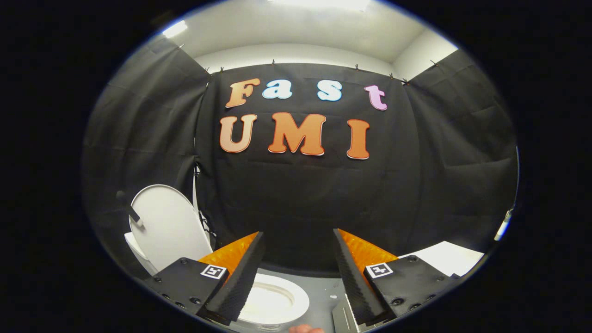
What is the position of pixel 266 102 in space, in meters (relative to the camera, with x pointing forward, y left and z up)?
(1.068, 0.275, 0.609)

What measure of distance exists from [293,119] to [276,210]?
0.78 metres

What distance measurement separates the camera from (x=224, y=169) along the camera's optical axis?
1.11m

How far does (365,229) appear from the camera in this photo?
3.174 ft

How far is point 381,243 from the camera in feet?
3.12

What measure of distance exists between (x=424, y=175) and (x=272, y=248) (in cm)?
146.4

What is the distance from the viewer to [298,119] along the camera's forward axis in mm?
1029

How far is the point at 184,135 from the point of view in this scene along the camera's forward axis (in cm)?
97.2

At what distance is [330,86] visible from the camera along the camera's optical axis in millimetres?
1022

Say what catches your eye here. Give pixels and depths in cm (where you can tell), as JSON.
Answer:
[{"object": "toilet seat", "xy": [277, 303]}, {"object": "toilet lid", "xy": [167, 227]}, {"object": "floor", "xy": [323, 289]}, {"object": "cloth wall", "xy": [300, 198], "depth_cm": 101.7}]

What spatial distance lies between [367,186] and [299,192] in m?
0.49

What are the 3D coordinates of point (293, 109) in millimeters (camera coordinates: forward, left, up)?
(1037, 52, 507)

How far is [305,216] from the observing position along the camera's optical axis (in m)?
1.01

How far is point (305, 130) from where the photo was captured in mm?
1014

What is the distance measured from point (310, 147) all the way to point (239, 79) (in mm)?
1058
